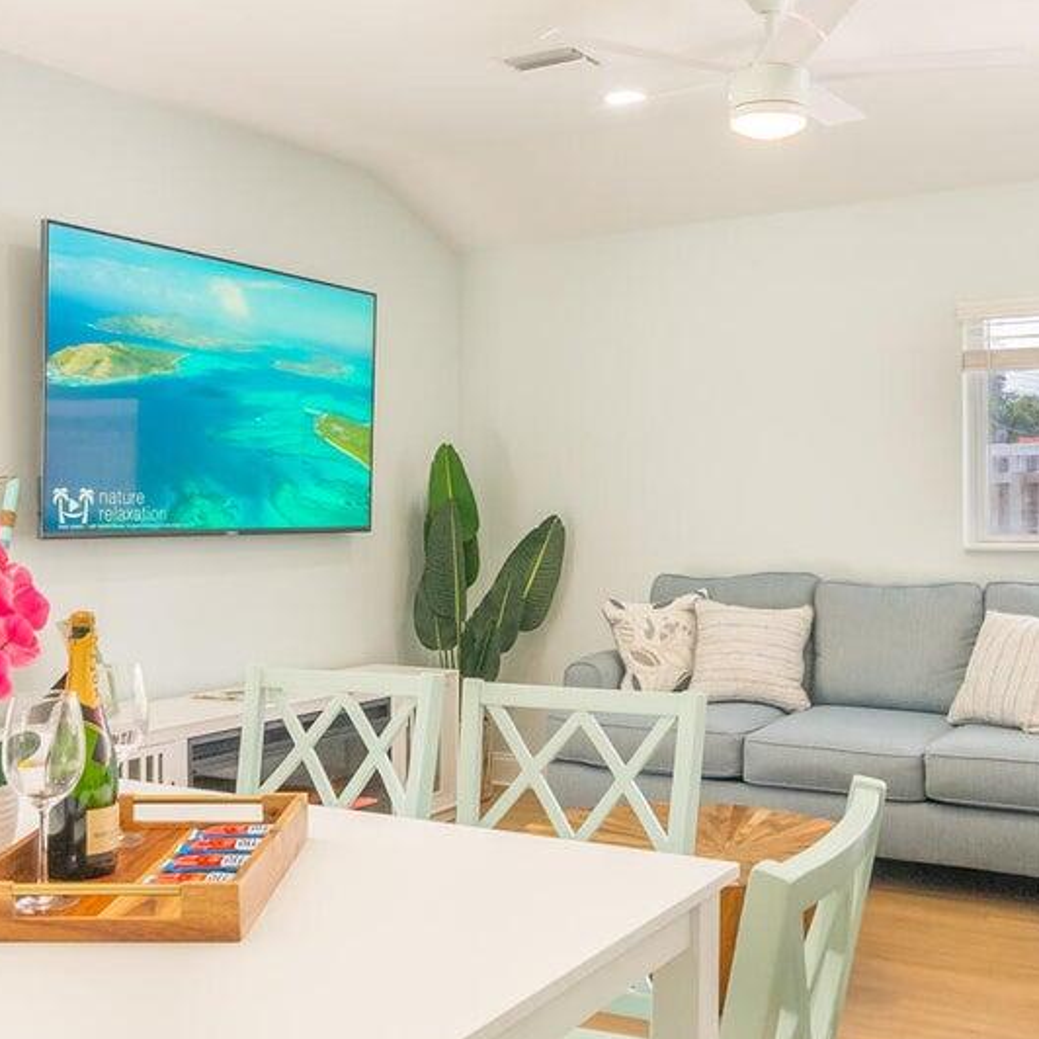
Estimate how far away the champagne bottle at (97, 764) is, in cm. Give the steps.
Opposite edges: (89, 610), (92, 876)
Physical size ≈ 31.5 cm
Size in pixels = √((92 − 89)² + (876 − 610)²) = 266 px
Focal length ≈ 1410 px
Depth = focal length × physical size ÷ size in pixels = 1410 × 31.5 ÷ 266 = 167.0 cm
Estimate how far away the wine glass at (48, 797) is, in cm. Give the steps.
Opposite edges: (51, 690), (49, 912)
Physical size ≈ 25.1 cm
Size in pixels = √((51 − 49)² + (912 − 690)²) = 222 px
Depth = focal length × physical size ÷ size in pixels = 1410 × 25.1 ÷ 222 = 159.4 cm
